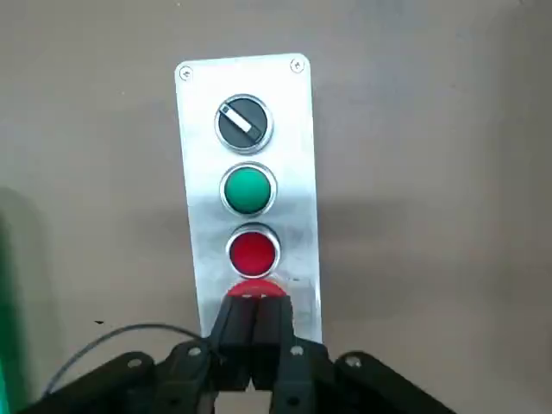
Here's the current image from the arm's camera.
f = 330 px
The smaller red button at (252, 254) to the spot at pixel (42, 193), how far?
approx 18.8cm
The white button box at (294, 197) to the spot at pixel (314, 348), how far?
approx 8.8cm
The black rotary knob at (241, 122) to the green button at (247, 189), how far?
approx 3.3cm
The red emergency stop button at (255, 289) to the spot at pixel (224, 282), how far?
approx 2.2cm
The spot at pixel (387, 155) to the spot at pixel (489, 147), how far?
approx 7.4cm
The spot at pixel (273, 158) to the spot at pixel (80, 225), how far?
approx 17.4cm
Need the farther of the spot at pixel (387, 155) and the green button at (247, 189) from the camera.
The spot at pixel (387, 155) is further away.
